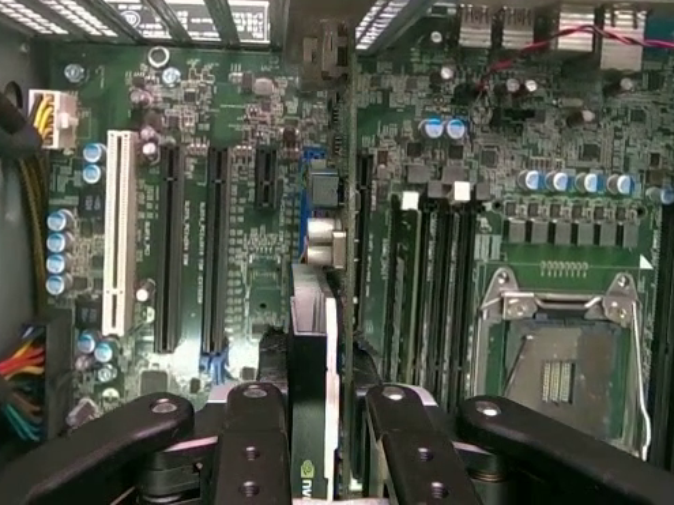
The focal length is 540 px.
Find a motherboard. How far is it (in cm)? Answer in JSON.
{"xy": [505, 188], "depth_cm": 23.9}
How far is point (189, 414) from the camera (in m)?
0.10
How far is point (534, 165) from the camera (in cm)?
23.9
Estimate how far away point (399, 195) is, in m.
0.22
